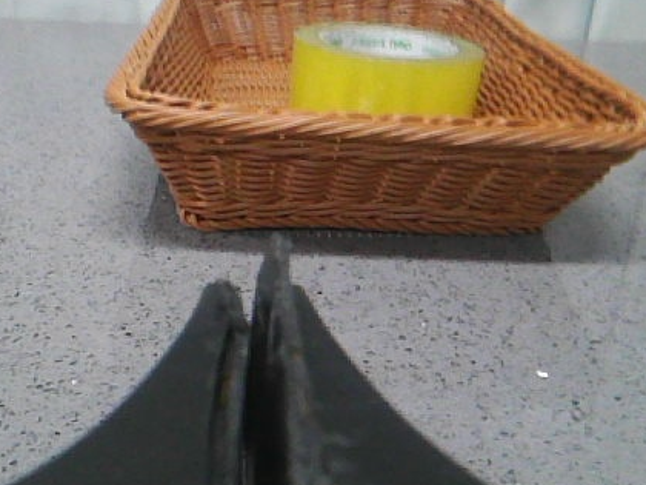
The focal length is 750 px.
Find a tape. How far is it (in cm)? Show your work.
Location: (349, 68)
Endpoints: (292, 64), (480, 74)
Size in the image = sqrt((480 - 292)^2 + (74 - 64)^2) = 188 px
True size ≈ 10.4 cm
Depth = focal length * true size / size in the image = 750 * 10.4 / 188 = 41.5 cm
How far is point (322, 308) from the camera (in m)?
0.296
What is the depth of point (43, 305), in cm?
29.1
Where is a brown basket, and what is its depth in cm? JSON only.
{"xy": [494, 170], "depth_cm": 31.7}
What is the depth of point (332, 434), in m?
0.074
